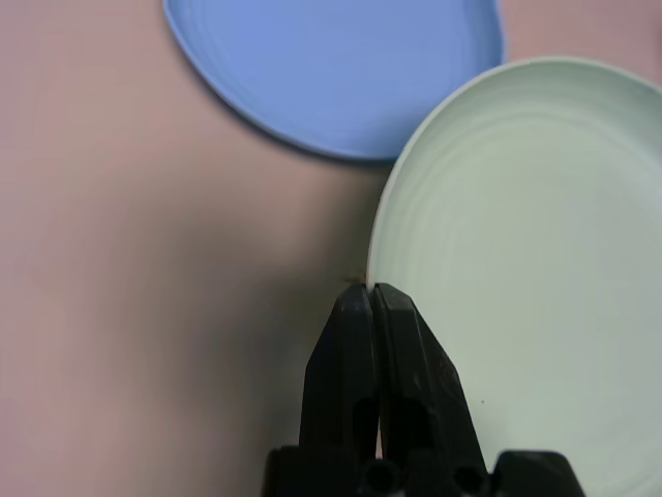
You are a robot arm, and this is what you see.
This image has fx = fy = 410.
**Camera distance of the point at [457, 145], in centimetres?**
15.3 cm

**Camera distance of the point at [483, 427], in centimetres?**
14.7 cm

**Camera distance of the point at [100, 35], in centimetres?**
19.5 cm

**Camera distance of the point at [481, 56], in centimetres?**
24.5 cm

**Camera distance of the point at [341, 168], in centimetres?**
21.4 cm

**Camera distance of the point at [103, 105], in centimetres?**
18.6 cm

